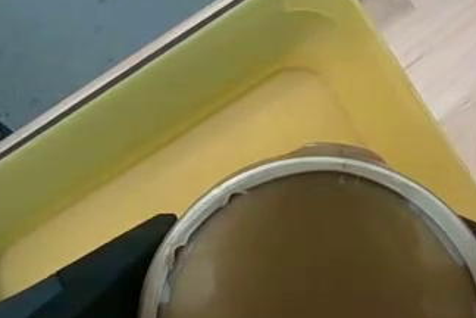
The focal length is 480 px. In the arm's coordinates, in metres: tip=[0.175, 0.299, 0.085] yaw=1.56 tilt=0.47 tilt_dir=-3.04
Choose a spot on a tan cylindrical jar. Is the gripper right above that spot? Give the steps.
Tan cylindrical jar: pixel (325, 295)
Spot straight below the gripper: (306, 242)
Offset right in the image ≈ 0.001 m
Offset up in the image ≈ -0.006 m
Image right, in the arm's axes = (cos(yaw), sin(yaw)) = (cos(1.56), sin(1.56)) = (0.011, 1.000)
Image up, in the arm's axes = (-sin(yaw), cos(yaw)) = (-1.000, 0.011)
Move = offset right × image right + offset up × image up = 0.001 × (0.011, 1.000) + (-0.006) × (-1.000, 0.011) = (0.006, 0.001) m
Goal = tip + move = (0.175, 0.299) + (0.006, 0.001) = (0.181, 0.300) m
Length of the move = √(0.006² + 0.001²) = 0.006 m
Lined up (within 0.02 m)? 0.006 < 0.02, so yes
